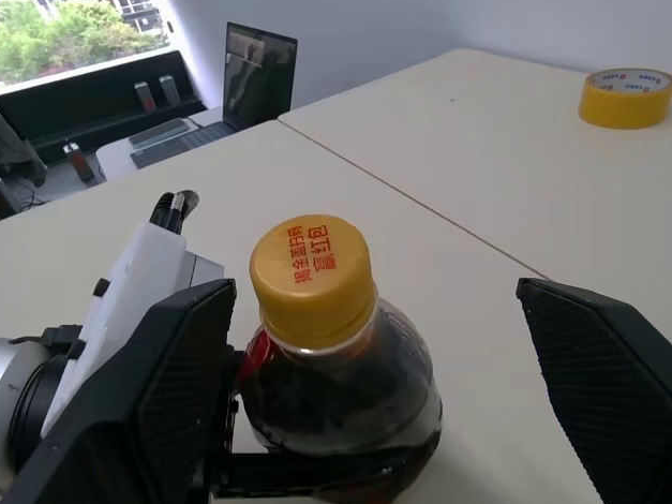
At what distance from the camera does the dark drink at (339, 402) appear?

The camera sees the dark drink at (339, 402) at a depth of 11.8 cm.

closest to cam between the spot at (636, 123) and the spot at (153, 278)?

In the depth comparison of the spot at (636, 123) and the spot at (153, 278), the closer one is the spot at (153, 278).

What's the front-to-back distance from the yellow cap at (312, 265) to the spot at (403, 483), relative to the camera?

Seen from the camera, the spot at (403, 483) lies further off than the yellow cap at (312, 265) by about 5.9 cm.

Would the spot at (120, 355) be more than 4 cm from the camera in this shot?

Yes.

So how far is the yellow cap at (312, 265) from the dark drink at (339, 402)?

Going straight from the yellow cap at (312, 265) to the dark drink at (339, 402) covers 4.7 cm.

